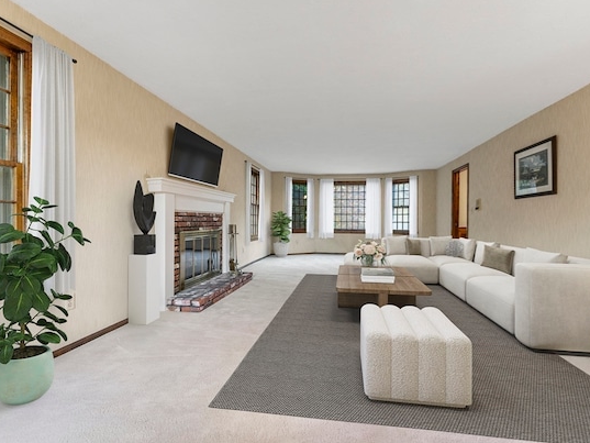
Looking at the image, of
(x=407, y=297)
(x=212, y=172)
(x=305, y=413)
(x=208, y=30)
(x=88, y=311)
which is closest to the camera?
(x=305, y=413)

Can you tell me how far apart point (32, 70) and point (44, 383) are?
2.18m

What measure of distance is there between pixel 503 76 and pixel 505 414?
3.07 metres

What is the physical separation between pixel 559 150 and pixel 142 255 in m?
5.12

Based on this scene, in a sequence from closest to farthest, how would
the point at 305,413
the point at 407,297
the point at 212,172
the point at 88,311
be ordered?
the point at 305,413, the point at 88,311, the point at 407,297, the point at 212,172

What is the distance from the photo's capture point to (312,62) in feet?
9.56

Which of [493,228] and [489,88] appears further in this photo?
[493,228]

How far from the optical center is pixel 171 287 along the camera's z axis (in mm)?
4066

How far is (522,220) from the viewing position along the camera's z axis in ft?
15.0

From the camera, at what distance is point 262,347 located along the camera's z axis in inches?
107

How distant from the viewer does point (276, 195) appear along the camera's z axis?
9.83 meters

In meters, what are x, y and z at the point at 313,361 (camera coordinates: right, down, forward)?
(0.15, 1.09, 2.46)

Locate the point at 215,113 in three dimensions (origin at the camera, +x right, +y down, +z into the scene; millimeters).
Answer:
(-1112, -1520, 4474)

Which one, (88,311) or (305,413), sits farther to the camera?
(88,311)

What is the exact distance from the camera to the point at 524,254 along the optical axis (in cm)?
390

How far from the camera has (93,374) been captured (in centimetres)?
230

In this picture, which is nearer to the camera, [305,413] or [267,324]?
[305,413]

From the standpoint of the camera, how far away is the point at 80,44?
2.79 meters

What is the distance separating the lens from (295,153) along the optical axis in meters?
6.93

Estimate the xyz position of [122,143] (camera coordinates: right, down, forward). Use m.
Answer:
(-1.81, -0.82, 3.37)

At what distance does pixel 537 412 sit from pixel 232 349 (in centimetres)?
215

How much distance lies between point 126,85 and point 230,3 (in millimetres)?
1840

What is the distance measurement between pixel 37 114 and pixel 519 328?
13.9 feet
